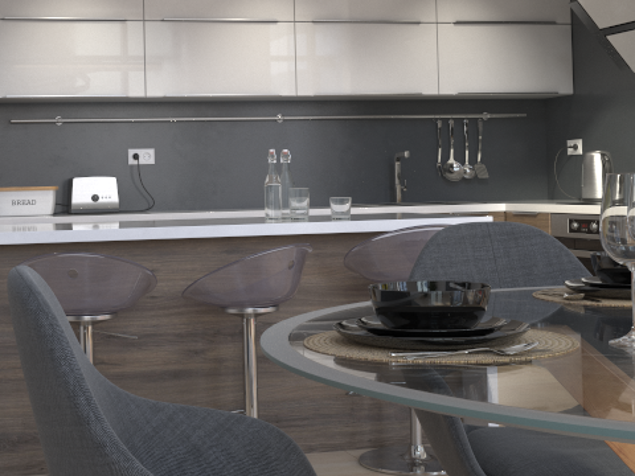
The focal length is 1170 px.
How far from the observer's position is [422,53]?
650 centimetres

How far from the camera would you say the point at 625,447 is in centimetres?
178

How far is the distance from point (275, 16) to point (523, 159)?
1812mm

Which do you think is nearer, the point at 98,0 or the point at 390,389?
the point at 390,389

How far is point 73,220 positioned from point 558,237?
2.37 m

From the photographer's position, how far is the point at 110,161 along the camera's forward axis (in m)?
6.27

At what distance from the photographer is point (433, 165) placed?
6896 millimetres

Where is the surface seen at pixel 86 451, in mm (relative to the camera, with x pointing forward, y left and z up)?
(1278, 252, -233)

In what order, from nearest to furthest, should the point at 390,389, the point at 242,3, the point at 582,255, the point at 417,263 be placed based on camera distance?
the point at 390,389 → the point at 417,263 → the point at 582,255 → the point at 242,3

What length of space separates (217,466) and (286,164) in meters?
2.77

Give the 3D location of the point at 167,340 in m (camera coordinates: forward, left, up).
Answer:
(4.17, 0.53, -0.36)

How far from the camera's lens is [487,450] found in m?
2.29

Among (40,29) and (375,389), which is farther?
(40,29)

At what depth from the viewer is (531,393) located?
1.23 meters

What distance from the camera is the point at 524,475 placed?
7.12ft

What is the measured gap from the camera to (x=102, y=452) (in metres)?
1.25

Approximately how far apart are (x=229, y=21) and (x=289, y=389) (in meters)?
2.51

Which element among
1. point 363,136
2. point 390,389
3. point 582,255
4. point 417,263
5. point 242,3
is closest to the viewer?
point 390,389

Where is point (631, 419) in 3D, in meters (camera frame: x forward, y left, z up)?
(1.10, -0.28, -0.16)

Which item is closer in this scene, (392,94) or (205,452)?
(205,452)

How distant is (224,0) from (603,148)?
2218mm

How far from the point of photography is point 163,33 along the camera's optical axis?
602cm

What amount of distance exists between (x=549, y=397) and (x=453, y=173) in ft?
19.0
